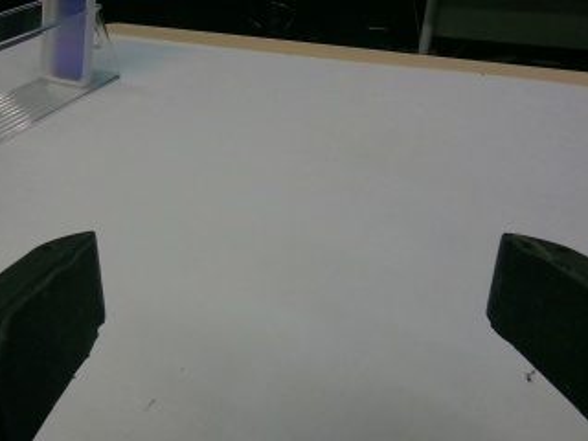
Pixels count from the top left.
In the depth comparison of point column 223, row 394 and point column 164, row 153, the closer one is point column 223, row 394.
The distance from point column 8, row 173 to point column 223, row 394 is 26.1 cm.
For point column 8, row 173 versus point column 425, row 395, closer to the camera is point column 425, row 395.
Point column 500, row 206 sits 25.3 cm from the camera.
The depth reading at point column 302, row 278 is 21.6 cm.
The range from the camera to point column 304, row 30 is 198.5 cm.
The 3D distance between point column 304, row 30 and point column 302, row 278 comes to 202.0 cm.
